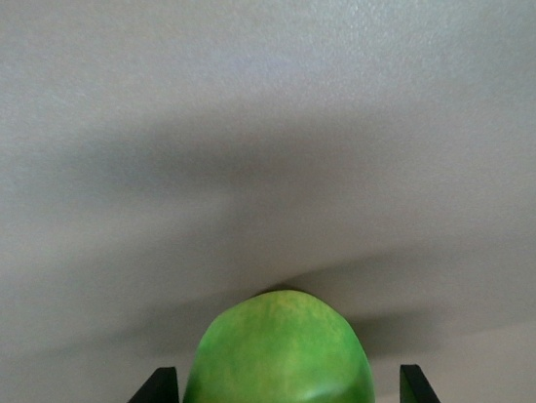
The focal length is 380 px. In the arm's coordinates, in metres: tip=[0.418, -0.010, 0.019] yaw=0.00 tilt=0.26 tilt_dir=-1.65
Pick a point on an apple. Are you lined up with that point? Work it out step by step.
Apple: pixel (278, 385)
Where the gripper would land: (289, 373)
Offset right in the picture ≈ -0.001 m
Offset up in the picture ≈ 0.021 m, after correcting for the viewing angle (in raw pixels, the point is below the landing spot)
Picture right, in the arm's axes = (cos(yaw), sin(yaw)) = (cos(0.00), sin(0.00)) = (1.000, 0.000)
Picture up, in the arm's axes = (-sin(yaw), cos(yaw)) = (0.000, 1.000)
Move = offset right * picture right + offset up * picture up = -0.001 * (1.000, 0.000) + 0.021 * (0.000, 1.000) = (-0.001, 0.021) m
New position = tip + move = (0.418, -0.010) + (-0.001, 0.021) = (0.417, 0.011) m
Distance to move = sqrt((-0.001)^2 + 0.021^2) = 0.021 m
Lined up (within 0.02 m)? 0.021 >= 0.02, so no
